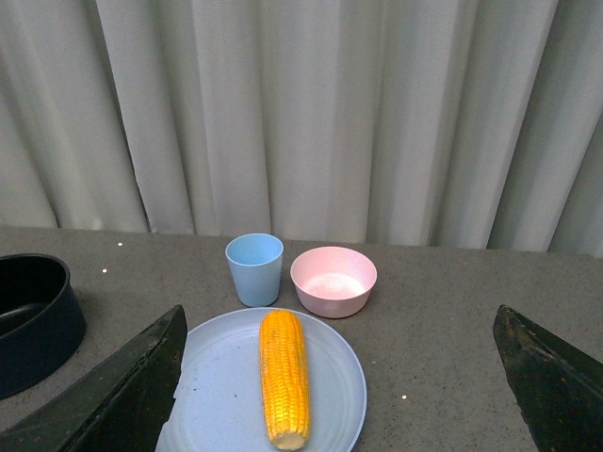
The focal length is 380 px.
With axes x forward, y left, z up, give the vector in centimeters that goes from the camera to the corn.
(38.2, 1.8, -13.7)
